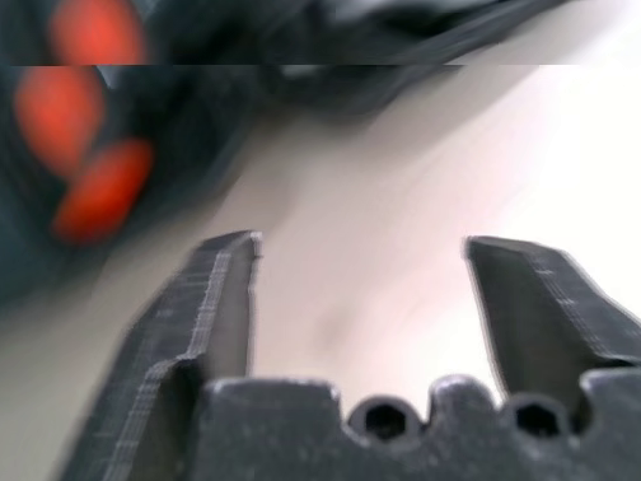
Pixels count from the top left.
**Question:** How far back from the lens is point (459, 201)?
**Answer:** About 16.8 cm

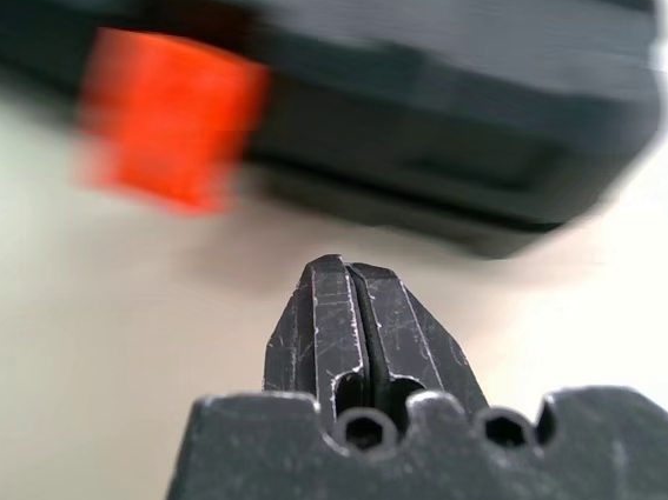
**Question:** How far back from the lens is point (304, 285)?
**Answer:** About 8.0 cm

